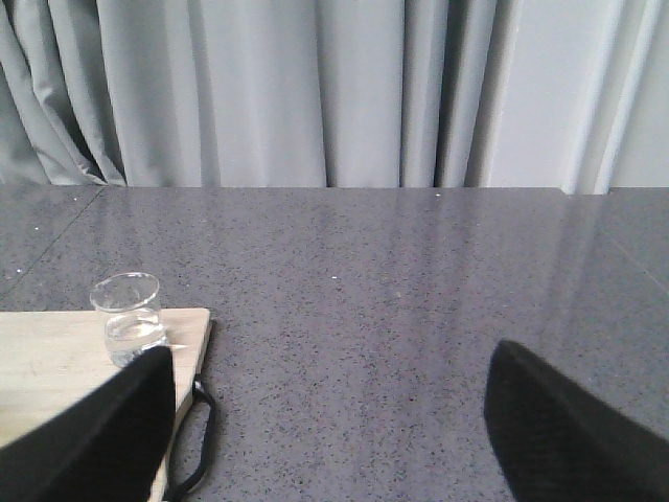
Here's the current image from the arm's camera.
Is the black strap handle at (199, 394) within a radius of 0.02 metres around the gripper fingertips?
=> No.
